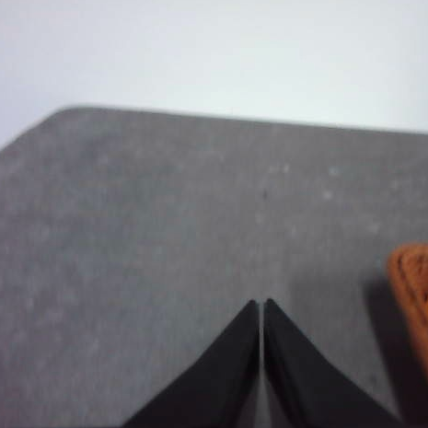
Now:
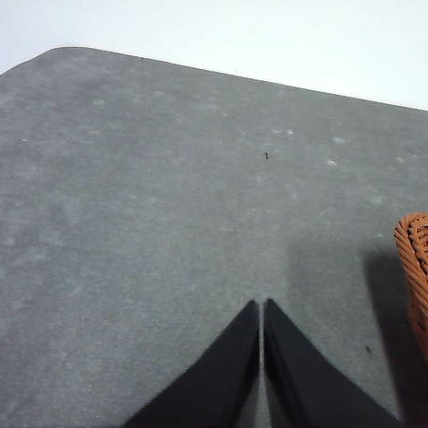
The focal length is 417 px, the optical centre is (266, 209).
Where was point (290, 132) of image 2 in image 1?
[286, 169]
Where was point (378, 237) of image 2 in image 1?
[377, 266]
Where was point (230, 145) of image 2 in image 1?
[230, 188]
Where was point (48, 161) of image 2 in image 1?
[60, 222]
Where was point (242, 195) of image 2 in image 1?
[244, 237]
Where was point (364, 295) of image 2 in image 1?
[366, 326]
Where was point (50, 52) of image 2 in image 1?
[55, 115]
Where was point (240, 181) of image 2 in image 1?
[241, 223]
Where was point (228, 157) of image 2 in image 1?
[229, 200]
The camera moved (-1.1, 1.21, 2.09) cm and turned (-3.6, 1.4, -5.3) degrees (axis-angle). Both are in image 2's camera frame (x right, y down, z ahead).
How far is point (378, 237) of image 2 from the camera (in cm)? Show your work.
Same point in image 1: (377, 266)
Lens distortion: small
Corrected for the turn = (377, 266) rotated by (3.6, -1.4, 5.3) degrees = (361, 249)
Disparity in x = 361 - 378 = -17 px
Pixels from centre = 361 - 266 = 95 px
Depth = (focal length * move right - pixels from centre * move ahead) / disparity = (417 * (-1.1) - 95 * 2.09) / (-17) = (-458.7 - 198.55) / (-17) = -657.25 / (-17) = 38.7 cm
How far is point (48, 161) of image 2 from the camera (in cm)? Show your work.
Same point in image 1: (60, 222)
Lens distortion: small
Corrected for the turn = (60, 222) rotated by (3.6, -1.4, 5.3) degrees = (48, 176)
Disparity in y = 176 - 161 = 15 px
Pixels from centre = 176 - 209 = -33 px
Depth = (focal length * move down - pixels from centre * move ahead) / disparity = (417 * 1.21 - (-33) * 2.09) / 15 = (504.57 - (-68.97)) / 15 = 573.54 / 15 = 38.2 cm
